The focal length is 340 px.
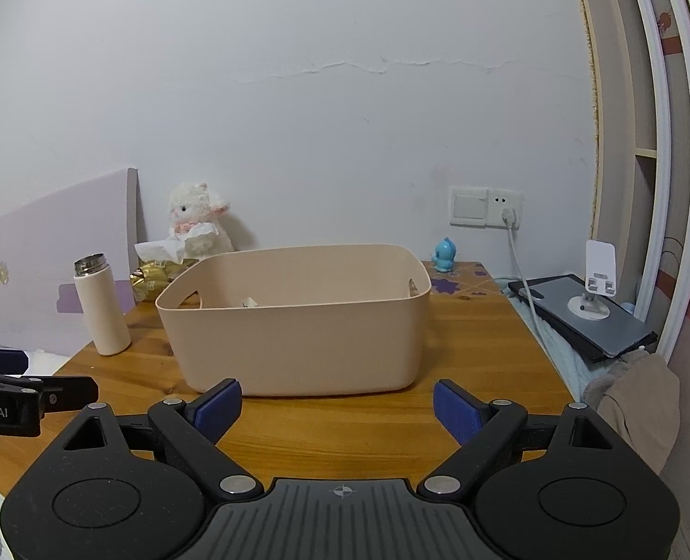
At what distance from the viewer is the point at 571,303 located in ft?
1.971

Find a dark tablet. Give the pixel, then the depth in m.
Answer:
(611, 333), 0.496 m

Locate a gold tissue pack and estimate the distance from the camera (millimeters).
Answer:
(152,278), 632 millimeters

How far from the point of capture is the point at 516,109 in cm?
64.0

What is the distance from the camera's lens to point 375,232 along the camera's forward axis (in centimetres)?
77.4

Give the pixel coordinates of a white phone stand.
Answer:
(595, 280)

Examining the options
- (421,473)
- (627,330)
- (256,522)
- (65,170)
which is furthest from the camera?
(65,170)

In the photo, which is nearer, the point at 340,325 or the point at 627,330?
the point at 340,325

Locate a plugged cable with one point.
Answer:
(509, 217)

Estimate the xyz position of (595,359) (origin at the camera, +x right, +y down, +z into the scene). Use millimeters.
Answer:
(424, 126, 462)

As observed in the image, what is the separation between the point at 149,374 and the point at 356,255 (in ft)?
1.103

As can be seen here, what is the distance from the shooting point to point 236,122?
71.4cm

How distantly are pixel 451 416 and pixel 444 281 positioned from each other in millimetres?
579

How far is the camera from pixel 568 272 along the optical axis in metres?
0.748

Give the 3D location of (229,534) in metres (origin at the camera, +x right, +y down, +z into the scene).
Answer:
(-0.018, 0.039, 0.041)

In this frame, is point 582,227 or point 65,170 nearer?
point 582,227

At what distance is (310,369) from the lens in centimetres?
33.7

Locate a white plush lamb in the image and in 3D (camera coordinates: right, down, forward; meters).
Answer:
[196,220], at (-0.320, -0.133, 0.697)

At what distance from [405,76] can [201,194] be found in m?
0.510

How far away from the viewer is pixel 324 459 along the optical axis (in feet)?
0.915

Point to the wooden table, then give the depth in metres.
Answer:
[475, 345], 0.442 metres

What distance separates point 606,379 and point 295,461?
478 millimetres

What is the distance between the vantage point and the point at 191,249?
2.148 ft
